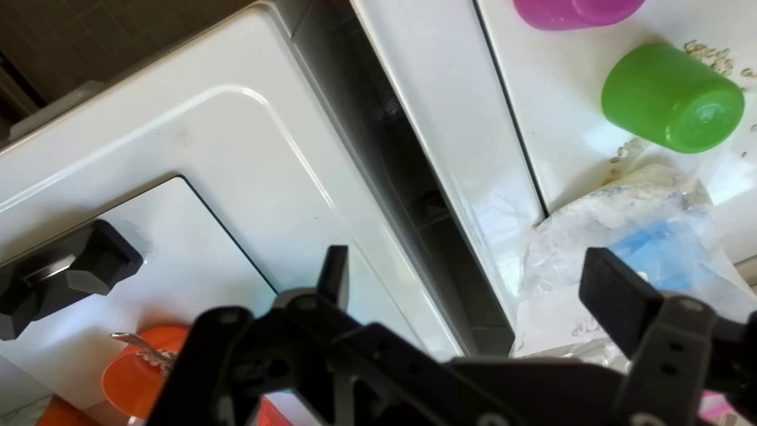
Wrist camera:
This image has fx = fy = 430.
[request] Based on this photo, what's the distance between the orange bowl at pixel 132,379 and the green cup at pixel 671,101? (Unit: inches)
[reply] 22 inches.
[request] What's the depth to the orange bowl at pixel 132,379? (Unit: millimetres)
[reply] 471 millimetres.
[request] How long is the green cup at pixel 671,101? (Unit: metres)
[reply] 0.10 metres.
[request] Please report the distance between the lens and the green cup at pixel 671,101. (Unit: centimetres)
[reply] 31 centimetres.
